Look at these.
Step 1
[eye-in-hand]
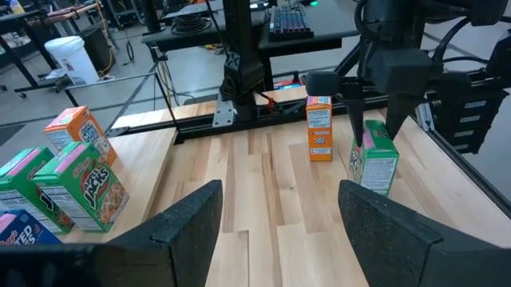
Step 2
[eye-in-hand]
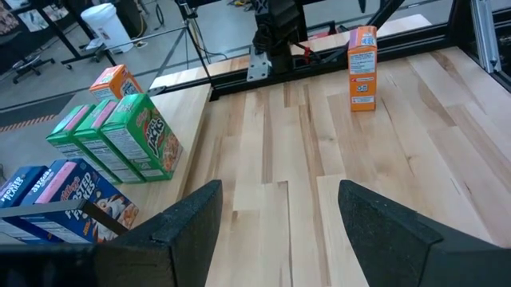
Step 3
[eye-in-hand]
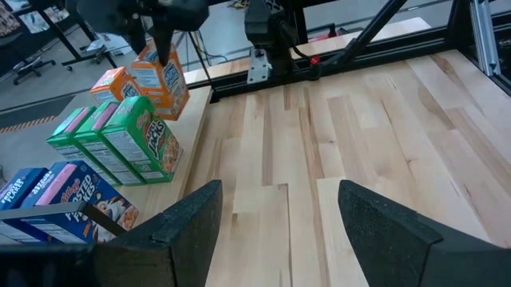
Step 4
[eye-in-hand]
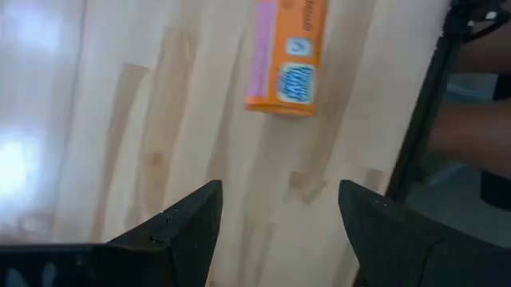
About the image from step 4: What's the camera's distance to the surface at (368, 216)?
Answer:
8 centimetres
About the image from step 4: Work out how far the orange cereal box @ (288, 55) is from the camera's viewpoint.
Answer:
15 centimetres
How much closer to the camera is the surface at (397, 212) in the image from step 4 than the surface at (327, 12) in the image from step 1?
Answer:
107 centimetres
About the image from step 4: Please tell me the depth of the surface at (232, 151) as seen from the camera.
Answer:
29 centimetres
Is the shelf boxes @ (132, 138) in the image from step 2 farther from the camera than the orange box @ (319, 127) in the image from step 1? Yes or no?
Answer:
no
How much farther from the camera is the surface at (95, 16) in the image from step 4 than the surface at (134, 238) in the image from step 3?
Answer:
24 centimetres
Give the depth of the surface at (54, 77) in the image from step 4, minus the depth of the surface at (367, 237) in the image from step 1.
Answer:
23 centimetres
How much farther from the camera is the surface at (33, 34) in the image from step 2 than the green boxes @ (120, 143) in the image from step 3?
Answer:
390 centimetres
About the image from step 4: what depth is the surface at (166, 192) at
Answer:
31 centimetres
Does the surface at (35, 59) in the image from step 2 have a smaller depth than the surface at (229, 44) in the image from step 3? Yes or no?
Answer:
no
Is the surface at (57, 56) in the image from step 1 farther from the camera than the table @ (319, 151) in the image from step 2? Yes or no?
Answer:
yes
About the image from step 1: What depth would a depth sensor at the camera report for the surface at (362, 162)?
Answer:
34 centimetres
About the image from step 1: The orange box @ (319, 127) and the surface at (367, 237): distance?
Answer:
38 centimetres
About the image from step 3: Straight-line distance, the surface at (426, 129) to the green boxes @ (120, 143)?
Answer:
46 centimetres
